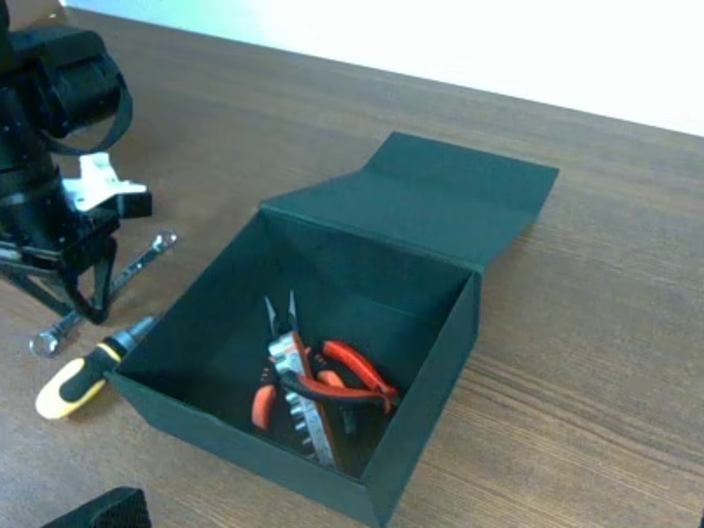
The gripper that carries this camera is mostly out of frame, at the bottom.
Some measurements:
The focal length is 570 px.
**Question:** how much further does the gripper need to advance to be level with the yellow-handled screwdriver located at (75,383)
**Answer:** 30.2 centimetres

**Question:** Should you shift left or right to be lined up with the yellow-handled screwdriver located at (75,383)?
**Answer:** left

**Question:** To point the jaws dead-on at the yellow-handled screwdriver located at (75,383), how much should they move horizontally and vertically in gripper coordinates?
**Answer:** 27.2 centimetres left; 16.1 centimetres down

